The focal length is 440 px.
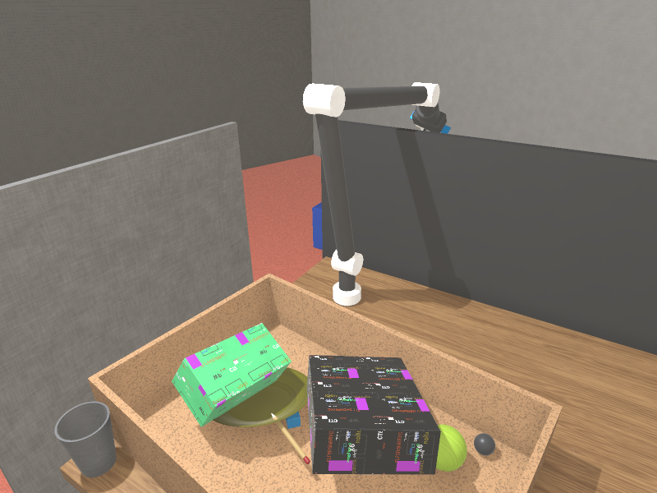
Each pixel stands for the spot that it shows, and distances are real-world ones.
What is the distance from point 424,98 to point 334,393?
2.391 ft

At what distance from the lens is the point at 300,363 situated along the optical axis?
88.6cm

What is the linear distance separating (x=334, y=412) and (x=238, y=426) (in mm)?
180

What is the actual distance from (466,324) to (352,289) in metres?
0.272

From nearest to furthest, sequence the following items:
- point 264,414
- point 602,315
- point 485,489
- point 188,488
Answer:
point 188,488 < point 485,489 < point 264,414 < point 602,315

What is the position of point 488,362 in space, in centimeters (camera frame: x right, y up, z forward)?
(32.2, -23.4, 88.8)

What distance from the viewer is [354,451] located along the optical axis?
1.849ft

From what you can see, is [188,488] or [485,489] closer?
[188,488]

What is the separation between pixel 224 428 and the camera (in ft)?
2.459

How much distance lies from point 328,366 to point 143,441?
290 millimetres

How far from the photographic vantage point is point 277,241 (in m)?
2.976

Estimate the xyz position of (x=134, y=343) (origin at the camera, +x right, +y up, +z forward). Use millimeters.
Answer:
(-508, -255, 1153)

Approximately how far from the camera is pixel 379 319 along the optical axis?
40.01 inches

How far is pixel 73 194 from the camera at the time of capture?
36.25 inches

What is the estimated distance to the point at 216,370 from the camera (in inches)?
27.10

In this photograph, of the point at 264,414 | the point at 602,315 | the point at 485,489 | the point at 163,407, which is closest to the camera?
the point at 485,489

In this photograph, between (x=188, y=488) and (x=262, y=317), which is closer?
(x=188, y=488)

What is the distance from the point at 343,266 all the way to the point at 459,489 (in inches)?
19.93

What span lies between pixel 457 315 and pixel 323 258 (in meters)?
0.414

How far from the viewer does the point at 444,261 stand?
1.077 m

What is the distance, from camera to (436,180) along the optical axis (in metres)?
1.003

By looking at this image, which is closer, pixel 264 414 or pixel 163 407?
pixel 264 414

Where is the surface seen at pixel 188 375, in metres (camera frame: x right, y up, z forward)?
(-0.215, -0.199, 0.677)
